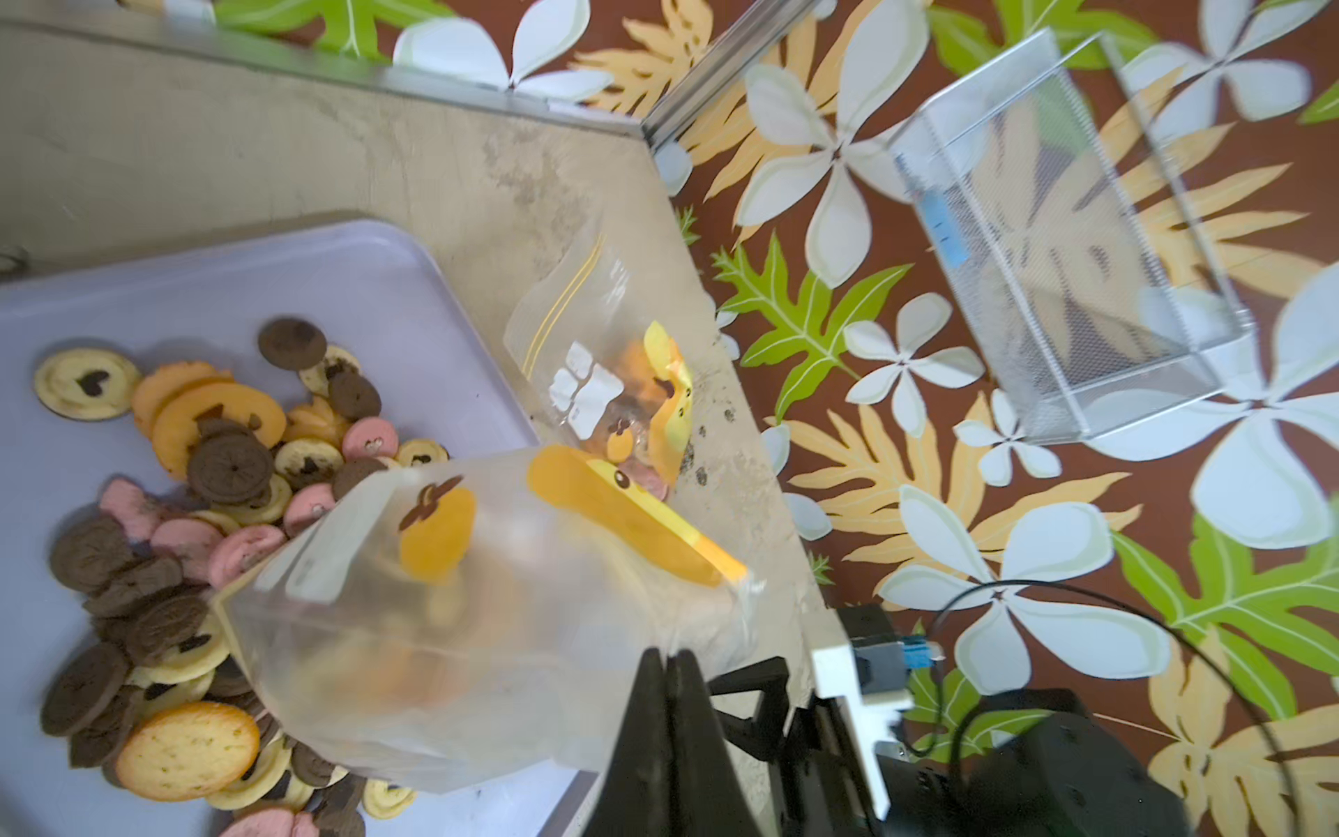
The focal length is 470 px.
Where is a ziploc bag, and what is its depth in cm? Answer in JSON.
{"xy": [602, 364], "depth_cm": 35.7}
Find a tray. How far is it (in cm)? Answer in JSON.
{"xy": [183, 306], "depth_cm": 23.9}
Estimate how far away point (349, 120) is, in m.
0.329
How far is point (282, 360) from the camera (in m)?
0.256
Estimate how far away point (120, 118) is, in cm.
24.4
